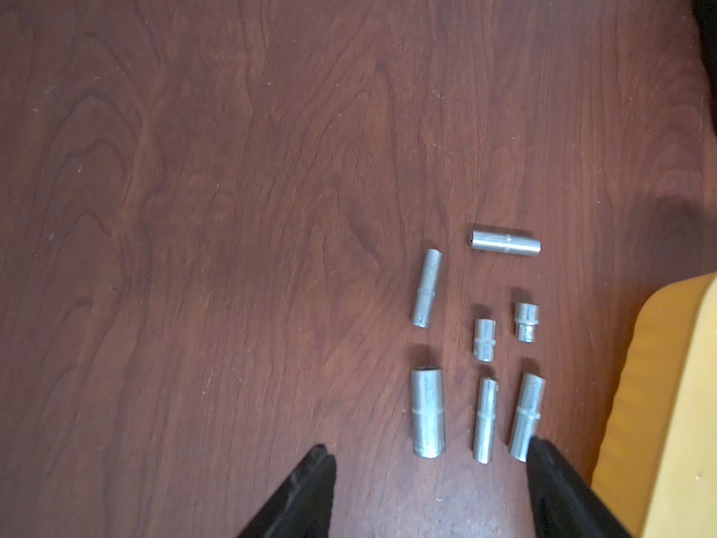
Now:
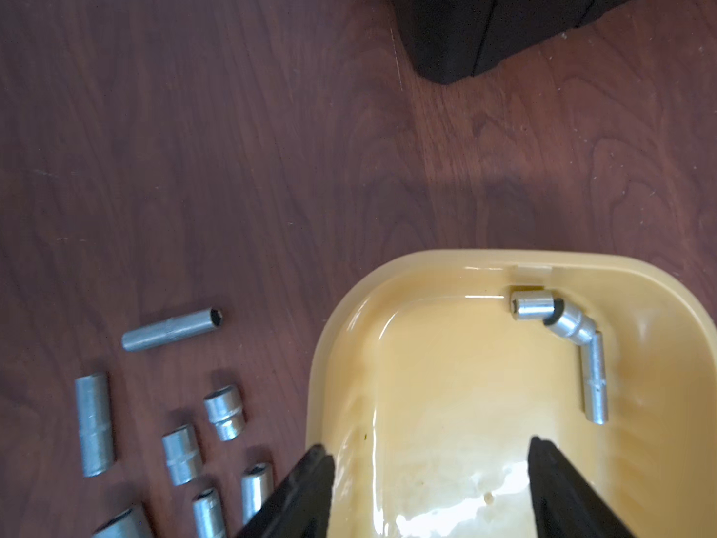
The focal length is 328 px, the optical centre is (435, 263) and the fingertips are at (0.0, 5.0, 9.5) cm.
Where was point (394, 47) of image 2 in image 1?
[701, 109]
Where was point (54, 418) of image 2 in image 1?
[389, 273]
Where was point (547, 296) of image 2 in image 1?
out of view
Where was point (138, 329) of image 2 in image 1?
[480, 232]
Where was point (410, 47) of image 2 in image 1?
out of view
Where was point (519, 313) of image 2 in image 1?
out of view
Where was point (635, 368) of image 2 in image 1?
out of view
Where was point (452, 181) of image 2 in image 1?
out of view
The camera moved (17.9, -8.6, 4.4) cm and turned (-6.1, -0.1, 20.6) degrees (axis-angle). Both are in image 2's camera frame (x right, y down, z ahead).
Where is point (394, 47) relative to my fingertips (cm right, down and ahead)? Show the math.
Match in image 1: (701, 109)
Lens distortion: small
With the camera's turn undone = (701, 109) rotated by (6.1, 0.1, -20.6) degrees = (639, -29)
Shift in x = 639 - 394 = 245 px
Pixels from centre = 639 - 435 = 204 px
Depth = (focal length * move right - pixels from centre * move ahead) / shift = (328 * 17.9 - 204 * 4.4) / 245 = (5871.2 - 897.6) / 245 = 4973.6 / 245 = 20.3 cm
Right of the camera ≈ -2.6 cm
Down from the camera ≈ -12.6 cm
Offset = (right, down, depth) - fingertips = (-2.6, -12.6, 20.3) - (0.0, 5.0, 9.5) = (-2.6, -17.6, 10.8) cm
Between the fingers? no
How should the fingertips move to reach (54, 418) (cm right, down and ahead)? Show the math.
Match in image 1: (389, 273)
Lens distortion: small
With the camera's turn undone = (389, 273) rotated by (6.1, 0.1, -20.6) degrees = (390, 254)
Shift in x = 390 - 54 = 336 px
Pixels from centre = 390 - 435 = -45 px
Depth = (focal length * move right - pixels from centre * move ahead) / shift = (328 * 17.9 - (-45) * 4.4) / 336 = (5871.2 - (-198)) / 336 = 6069.2 / 336 = 18.1 cm
Right of the camera ≈ -21.2 cm
Down from the camera ≈ 8.0 cm
Offset = (right, down, depth) - fingertips = (-21.2, 8.0, 18.1) - (0.0, 5.0, 9.5) = (-21.2, 3.0, 8.6) cm
Between the fingers? no
